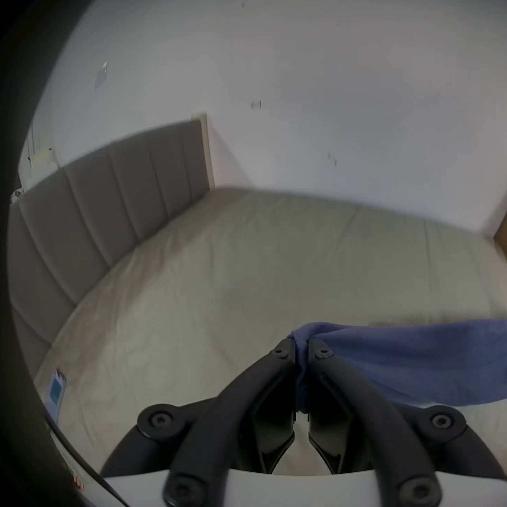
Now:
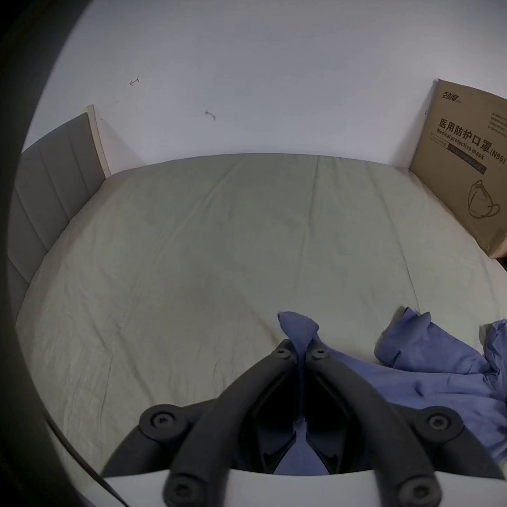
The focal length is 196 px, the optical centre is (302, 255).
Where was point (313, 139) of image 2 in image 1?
[420, 201]
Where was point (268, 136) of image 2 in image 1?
[382, 190]
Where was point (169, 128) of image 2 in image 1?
[287, 160]
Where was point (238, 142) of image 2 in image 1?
[352, 190]
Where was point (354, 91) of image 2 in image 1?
[461, 160]
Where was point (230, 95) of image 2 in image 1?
[353, 144]
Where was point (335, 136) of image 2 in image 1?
[439, 201]
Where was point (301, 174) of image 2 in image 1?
[413, 237]
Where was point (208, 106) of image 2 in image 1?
[330, 149]
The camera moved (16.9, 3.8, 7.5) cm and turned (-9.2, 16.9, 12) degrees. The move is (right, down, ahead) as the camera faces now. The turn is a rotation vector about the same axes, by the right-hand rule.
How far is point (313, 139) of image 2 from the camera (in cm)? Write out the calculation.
In image 1: (420, 201)
Lens distortion: too large to triangulate
Depth by eye ≈ 71.9 cm
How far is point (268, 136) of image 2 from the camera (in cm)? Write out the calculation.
In image 1: (382, 190)
Lens distortion: too large to triangulate
Depth by eye ≈ 68.3 cm
